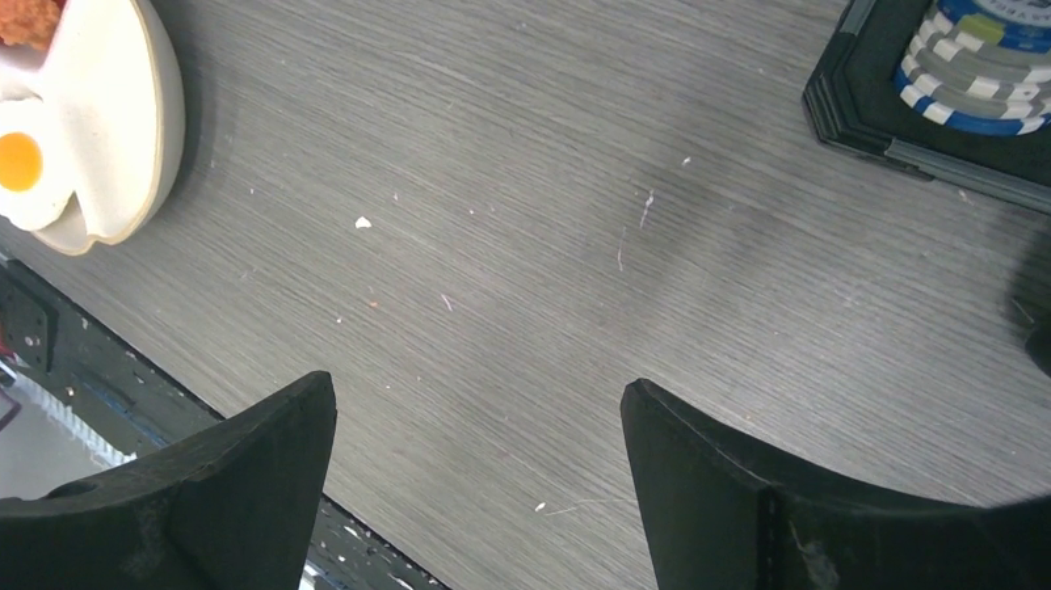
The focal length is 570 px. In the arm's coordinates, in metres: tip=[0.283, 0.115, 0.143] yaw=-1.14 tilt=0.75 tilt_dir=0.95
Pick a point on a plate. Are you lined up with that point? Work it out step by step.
Plate: pixel (109, 118)
Going straight down, the gripper lands at: (599, 297)
Gap right in the image ≈ -0.301 m
Gap up in the image ≈ 0.093 m
Image right, in the arm's axes = (cos(yaw), sin(yaw)) = (cos(-1.14), sin(-1.14)) = (0.418, -0.909)
Image up, in the arm's axes = (-sin(yaw), cos(yaw)) = (0.909, 0.418)
Move = gap right × image right + gap up × image up = -0.301 × (0.418, -0.909) + 0.093 × (0.909, 0.418) = (-0.041, 0.312) m
Target = tip + move = (0.283, 0.115) + (-0.041, 0.312) = (0.242, 0.427) m
Length of the move = √((-0.041)² + 0.312²) = 0.315 m
Lined up (within 0.02 m)? 0.315 ≥ 0.02, so no
